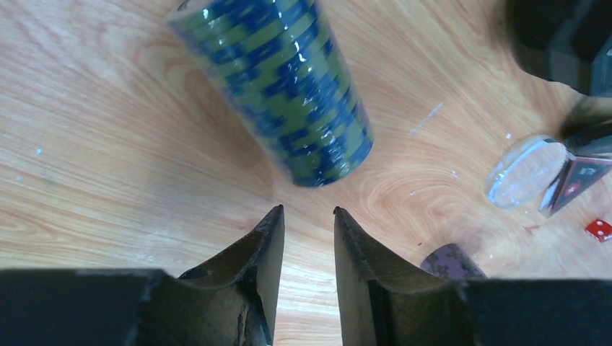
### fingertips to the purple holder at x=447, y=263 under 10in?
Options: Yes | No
Yes

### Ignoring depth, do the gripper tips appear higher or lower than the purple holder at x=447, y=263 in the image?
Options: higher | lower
higher

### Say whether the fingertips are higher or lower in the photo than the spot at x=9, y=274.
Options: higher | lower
higher

